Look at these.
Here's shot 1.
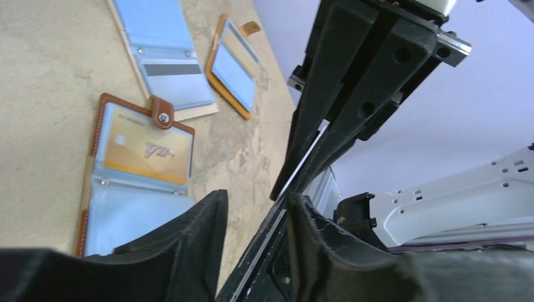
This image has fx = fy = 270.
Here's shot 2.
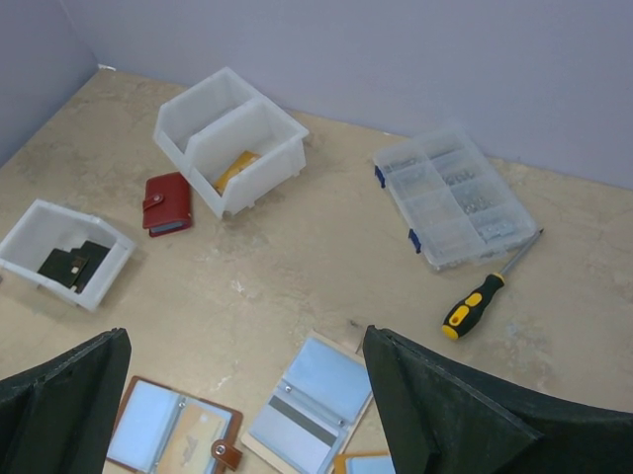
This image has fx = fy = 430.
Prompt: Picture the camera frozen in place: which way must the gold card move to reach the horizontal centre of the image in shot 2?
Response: right

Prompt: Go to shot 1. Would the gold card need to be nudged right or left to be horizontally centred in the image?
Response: right

